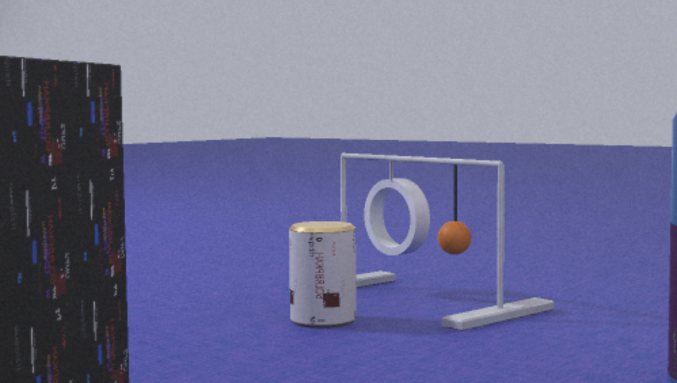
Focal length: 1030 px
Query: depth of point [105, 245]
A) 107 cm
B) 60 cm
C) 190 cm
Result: B
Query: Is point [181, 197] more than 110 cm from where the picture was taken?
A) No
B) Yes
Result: B
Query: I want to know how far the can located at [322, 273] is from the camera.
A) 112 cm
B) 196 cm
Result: A
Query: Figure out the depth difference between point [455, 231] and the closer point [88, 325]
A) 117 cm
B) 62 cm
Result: B
